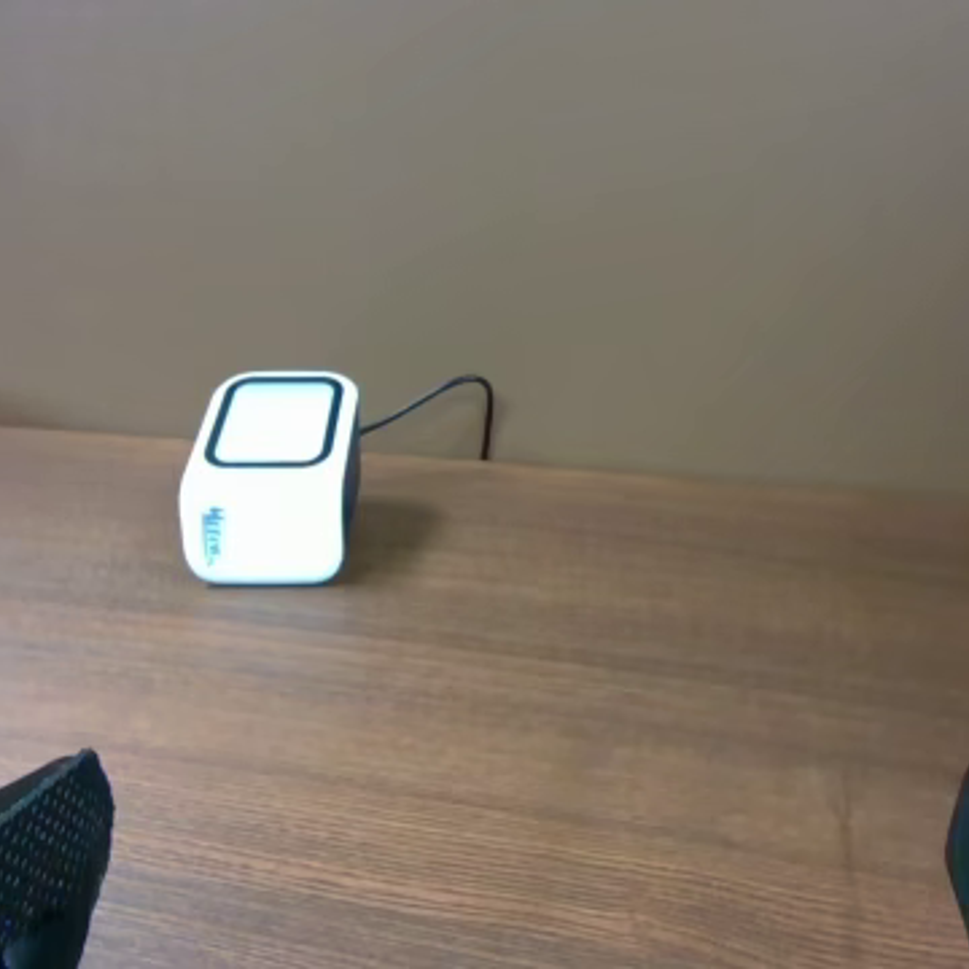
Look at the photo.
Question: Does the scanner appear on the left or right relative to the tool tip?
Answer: left

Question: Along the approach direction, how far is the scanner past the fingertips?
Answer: 0.362 meters

